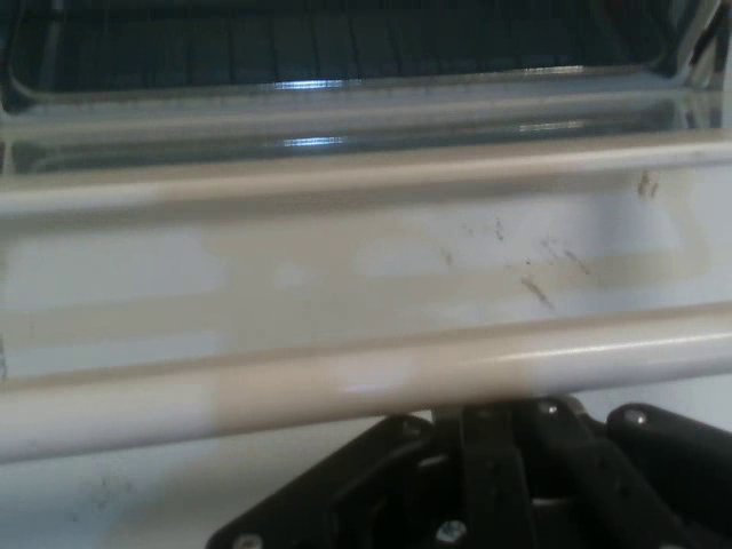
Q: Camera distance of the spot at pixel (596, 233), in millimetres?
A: The camera is 398 millimetres from the spot at pixel (596, 233).
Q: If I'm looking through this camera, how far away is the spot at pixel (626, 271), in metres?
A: That's 0.385 metres.
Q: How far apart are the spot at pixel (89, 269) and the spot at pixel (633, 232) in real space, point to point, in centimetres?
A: That's roughly 30.1 centimetres.
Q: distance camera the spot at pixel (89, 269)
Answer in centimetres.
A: 36.7 centimetres.
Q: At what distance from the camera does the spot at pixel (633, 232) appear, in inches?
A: Roughly 15.8 inches from the viewpoint.
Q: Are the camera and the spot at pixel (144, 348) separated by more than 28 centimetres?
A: Yes
